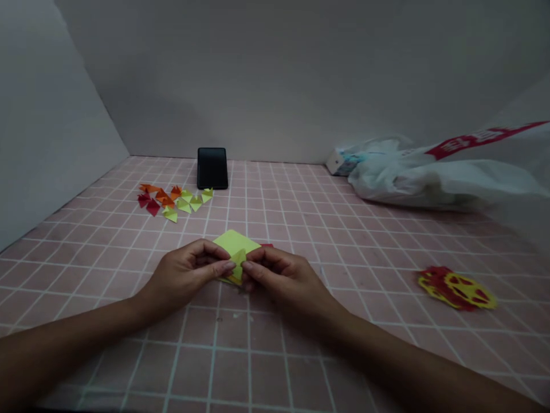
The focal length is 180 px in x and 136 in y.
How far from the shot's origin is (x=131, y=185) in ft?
1.180

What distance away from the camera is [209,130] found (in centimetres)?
53.4

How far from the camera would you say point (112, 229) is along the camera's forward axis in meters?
0.260

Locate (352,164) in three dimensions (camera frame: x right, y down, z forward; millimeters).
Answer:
(190, -144, 559)

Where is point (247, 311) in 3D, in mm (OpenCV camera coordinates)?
(-36, 184, 230)

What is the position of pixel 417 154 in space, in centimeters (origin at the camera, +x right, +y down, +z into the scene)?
(30.1, -15.3, 52.0)

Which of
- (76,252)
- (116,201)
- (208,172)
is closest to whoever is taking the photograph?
(76,252)

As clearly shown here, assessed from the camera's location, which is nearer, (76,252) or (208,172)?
(76,252)

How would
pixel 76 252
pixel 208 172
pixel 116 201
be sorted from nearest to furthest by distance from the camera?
pixel 76 252, pixel 116 201, pixel 208 172

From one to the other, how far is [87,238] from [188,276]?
0.243 m

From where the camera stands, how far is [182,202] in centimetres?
35.7

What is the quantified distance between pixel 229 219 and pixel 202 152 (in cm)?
26.7

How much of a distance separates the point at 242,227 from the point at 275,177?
0.805 feet

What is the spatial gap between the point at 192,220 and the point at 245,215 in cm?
11.1

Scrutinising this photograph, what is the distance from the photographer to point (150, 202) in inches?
13.11

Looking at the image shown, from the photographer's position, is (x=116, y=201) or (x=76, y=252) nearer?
(x=76, y=252)

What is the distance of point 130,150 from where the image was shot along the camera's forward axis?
448 millimetres

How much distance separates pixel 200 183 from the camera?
0.412 metres

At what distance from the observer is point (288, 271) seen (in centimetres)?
21.6

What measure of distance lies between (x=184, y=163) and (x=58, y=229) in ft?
1.227

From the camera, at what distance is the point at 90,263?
20.4 cm

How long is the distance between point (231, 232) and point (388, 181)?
374 millimetres
